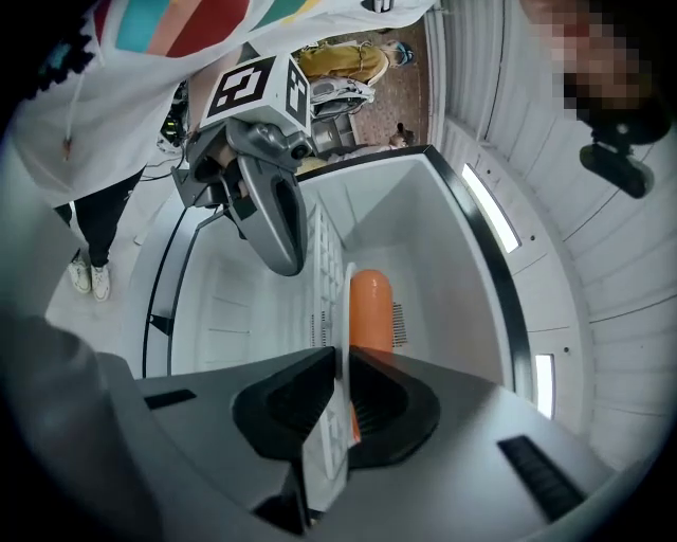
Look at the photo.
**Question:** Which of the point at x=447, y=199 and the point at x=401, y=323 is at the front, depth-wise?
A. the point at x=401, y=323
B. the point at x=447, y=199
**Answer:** B

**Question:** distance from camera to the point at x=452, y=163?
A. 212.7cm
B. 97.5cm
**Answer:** A

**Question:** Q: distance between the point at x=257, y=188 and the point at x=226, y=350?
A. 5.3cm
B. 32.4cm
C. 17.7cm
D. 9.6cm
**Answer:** B

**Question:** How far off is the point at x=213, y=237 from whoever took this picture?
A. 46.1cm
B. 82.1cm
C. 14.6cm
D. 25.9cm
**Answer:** D

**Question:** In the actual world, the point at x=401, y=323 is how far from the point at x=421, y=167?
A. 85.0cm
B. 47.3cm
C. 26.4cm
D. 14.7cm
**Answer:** C

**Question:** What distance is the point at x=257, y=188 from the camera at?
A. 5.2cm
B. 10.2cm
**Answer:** B

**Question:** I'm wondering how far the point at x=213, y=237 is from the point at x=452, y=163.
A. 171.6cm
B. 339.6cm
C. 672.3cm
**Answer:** B

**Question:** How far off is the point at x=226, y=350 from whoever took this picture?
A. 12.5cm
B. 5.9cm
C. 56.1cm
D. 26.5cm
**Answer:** D

